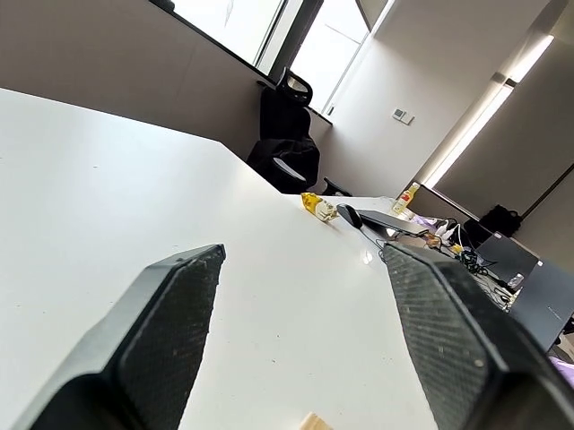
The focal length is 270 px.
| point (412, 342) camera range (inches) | 3.1 |
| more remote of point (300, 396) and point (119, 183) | point (119, 183) |
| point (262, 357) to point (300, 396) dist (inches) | 1.8 |
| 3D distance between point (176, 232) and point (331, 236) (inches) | 14.6 |
